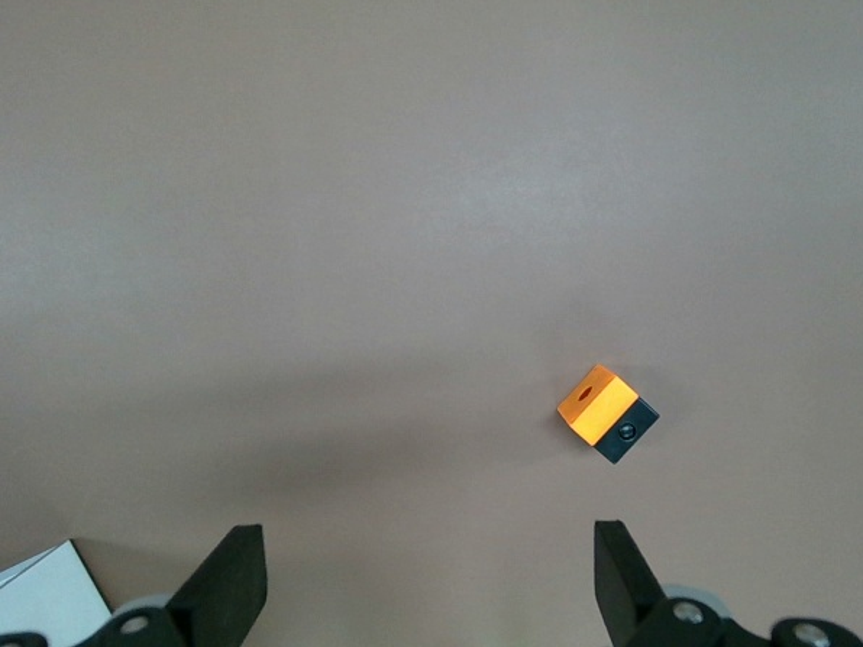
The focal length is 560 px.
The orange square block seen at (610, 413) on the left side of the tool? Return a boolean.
False
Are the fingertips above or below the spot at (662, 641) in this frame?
Above
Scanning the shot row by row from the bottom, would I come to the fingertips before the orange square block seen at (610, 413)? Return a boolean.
True
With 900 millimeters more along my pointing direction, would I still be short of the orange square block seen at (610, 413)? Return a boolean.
False
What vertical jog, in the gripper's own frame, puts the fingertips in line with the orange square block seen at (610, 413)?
Down 77 millimeters
